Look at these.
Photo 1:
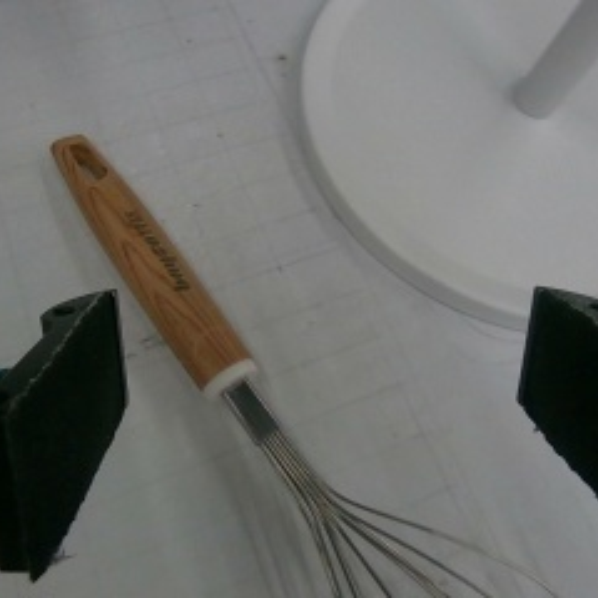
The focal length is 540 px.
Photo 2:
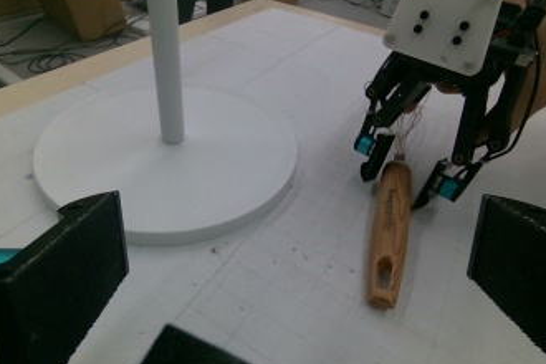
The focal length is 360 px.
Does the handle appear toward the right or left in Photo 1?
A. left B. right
A.
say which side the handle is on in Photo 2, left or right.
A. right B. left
A.
